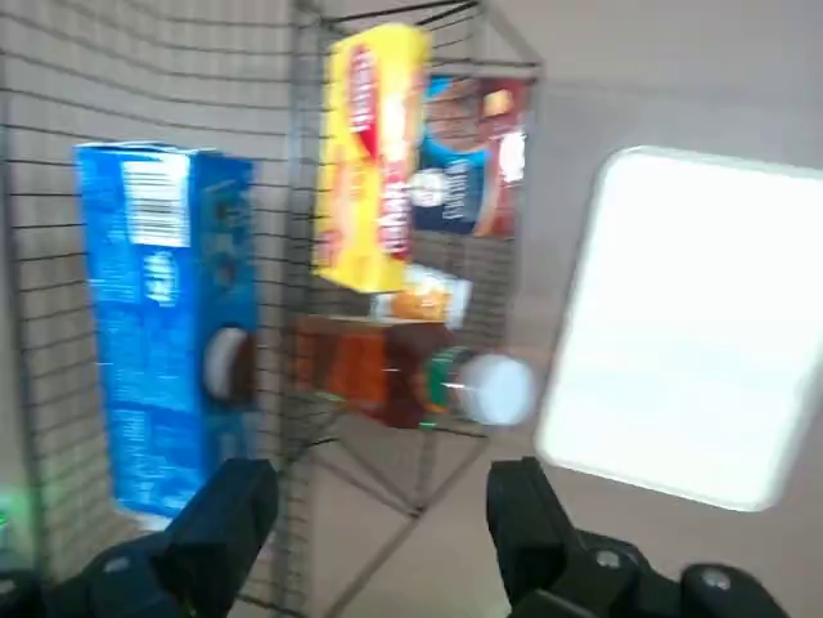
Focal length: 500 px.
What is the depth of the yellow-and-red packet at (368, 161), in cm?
37.7
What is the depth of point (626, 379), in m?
0.57
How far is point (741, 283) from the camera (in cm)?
52.4
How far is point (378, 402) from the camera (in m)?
0.34
